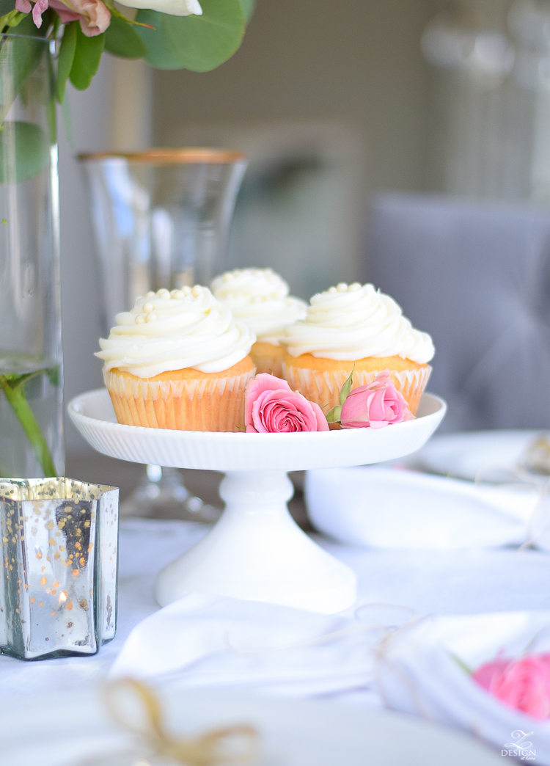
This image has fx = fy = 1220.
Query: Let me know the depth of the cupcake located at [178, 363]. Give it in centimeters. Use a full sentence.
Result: Seen from the camera, the cupcake located at [178, 363] lies at a depth of 58.3 cm.
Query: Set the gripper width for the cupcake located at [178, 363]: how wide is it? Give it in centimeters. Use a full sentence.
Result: The width across the cupcake located at [178, 363] works out to 7.4 cm.
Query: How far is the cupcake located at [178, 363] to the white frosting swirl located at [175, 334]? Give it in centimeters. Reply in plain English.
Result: Straight-line distance, the cupcake located at [178, 363] to the white frosting swirl located at [175, 334]: 1.5 cm.
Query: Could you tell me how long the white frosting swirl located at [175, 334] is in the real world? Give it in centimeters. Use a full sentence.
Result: Measured along its longest side, the white frosting swirl located at [175, 334] is about 7.2 cm.
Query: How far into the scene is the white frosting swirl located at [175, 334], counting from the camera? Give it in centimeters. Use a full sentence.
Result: From the lens, the white frosting swirl located at [175, 334] is about 58.8 cm away.
